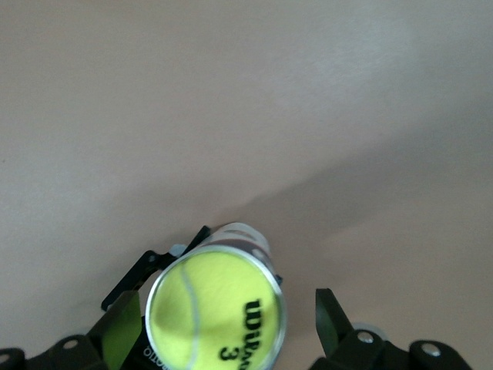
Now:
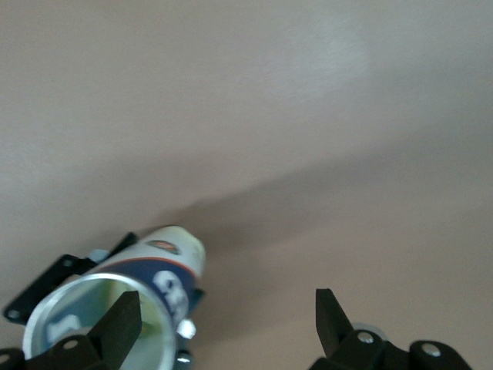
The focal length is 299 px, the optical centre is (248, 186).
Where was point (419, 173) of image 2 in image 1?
[480, 144]
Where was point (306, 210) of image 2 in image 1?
[364, 194]
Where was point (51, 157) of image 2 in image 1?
[116, 168]
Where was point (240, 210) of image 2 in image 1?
[299, 201]
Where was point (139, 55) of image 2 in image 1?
[190, 62]
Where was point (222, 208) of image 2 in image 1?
[280, 201]
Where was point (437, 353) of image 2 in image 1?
on the gripper
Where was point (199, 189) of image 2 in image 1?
[257, 184]
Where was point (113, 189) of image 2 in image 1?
[175, 192]
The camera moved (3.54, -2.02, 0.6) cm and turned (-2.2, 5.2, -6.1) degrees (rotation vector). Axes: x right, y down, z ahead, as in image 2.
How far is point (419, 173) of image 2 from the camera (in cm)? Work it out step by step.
In image 1: (480, 144)
Lens distortion: small
Corrected for the turn = (480, 144) rotated by (2.2, -5.2, 6.1) degrees = (444, 157)
Shift in x = 444 − 419 = 25 px
Pixels from centre = 444 − 248 = 196 px
Depth = (focal length × move right − pixels from centre × move ahead) / shift = (299 × 3.54 − 196 × 0.6) / 25 = (1058.46 − 117.6) / 25 = 940.86 / 25 = 37.6 cm
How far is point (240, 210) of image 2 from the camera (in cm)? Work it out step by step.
In image 1: (299, 201)
Lens distortion: small
Corrected for the turn = (299, 201) rotated by (2.2, -5.2, 6.1) degrees = (270, 193)
Shift in x = 270 − 240 = 30 px
Pixels from centre = 270 − 248 = 22 px
Depth = (focal length × move right − pixels from centre × move ahead) / shift = (299 × 3.54 − 22 × 0.6) / 30 = (1058.46 − 13.2) / 30 = 1045.26 / 30 = 34.8 cm
